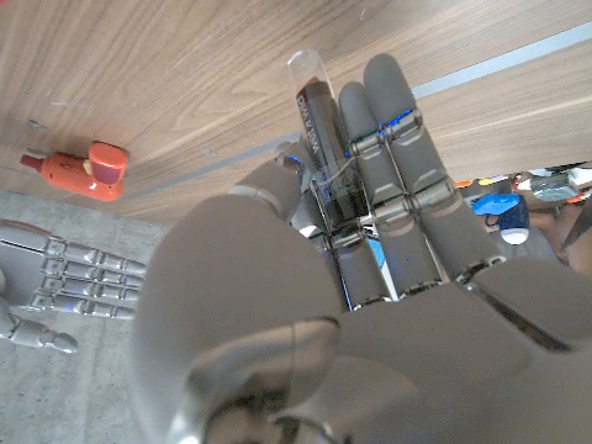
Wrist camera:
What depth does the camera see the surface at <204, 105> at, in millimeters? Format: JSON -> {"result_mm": 323}
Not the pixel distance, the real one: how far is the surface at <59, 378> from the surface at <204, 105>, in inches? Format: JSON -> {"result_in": 33.8}
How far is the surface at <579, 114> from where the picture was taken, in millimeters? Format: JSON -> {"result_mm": 286}
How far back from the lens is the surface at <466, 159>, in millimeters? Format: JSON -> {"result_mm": 395}
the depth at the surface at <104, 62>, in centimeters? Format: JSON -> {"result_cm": 27.0}
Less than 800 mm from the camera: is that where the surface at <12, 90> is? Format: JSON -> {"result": true}
